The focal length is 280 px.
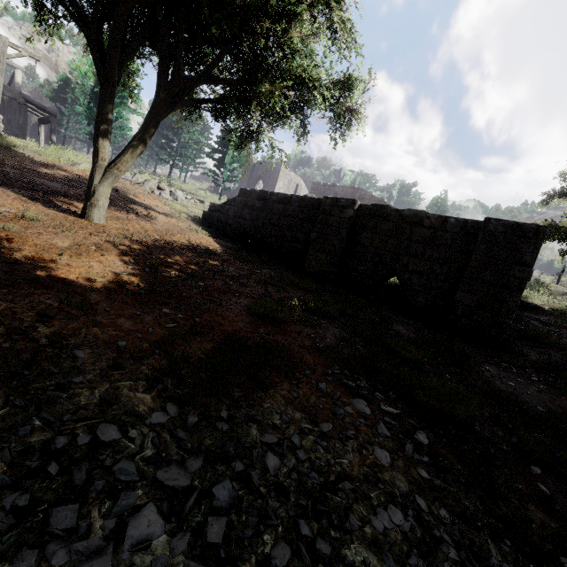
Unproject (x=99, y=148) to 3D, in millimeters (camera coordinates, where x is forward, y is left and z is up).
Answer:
(6934, 4496, 3304)

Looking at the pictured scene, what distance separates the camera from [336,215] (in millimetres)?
9914

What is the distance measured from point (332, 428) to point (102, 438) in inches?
84.2

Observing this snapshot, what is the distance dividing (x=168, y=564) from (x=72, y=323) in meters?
2.81

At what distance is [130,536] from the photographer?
5.42ft

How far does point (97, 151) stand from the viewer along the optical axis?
273 inches

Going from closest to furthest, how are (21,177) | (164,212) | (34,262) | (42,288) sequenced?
(42,288)
(34,262)
(21,177)
(164,212)

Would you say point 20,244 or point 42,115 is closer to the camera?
point 20,244

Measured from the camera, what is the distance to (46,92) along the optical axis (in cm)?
3158

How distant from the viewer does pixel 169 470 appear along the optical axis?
2098 mm

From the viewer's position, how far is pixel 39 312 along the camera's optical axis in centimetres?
327

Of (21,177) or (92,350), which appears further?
(21,177)

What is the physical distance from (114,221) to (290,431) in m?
7.76

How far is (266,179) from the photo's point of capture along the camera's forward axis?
122 feet

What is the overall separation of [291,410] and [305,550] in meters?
1.35

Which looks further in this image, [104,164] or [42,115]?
[42,115]

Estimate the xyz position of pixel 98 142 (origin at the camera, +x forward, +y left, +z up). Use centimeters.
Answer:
(692, 451, 345)

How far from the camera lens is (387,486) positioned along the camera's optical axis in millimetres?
2527

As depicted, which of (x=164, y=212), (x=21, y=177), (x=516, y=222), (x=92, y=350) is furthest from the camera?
(x=164, y=212)

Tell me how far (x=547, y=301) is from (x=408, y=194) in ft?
202

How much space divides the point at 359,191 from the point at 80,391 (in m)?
31.9

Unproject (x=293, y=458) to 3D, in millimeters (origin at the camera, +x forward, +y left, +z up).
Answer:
(2539, -91, -1567)

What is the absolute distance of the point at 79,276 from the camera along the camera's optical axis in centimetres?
430
